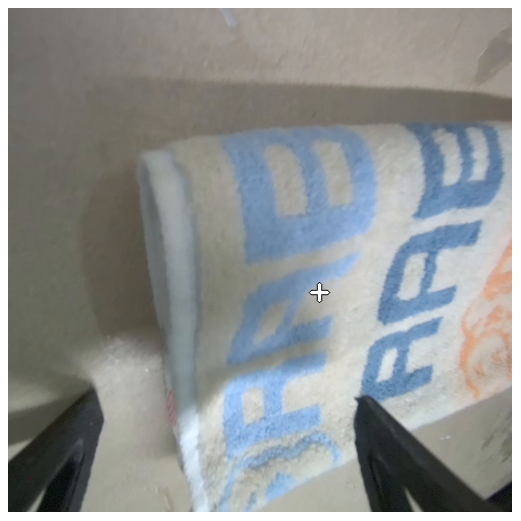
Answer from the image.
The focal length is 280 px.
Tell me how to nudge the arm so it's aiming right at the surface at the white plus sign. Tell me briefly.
The offset is 3.1 cm right and 3.5 cm up.
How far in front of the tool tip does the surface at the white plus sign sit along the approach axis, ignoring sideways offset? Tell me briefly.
Around 1.5 cm forward.
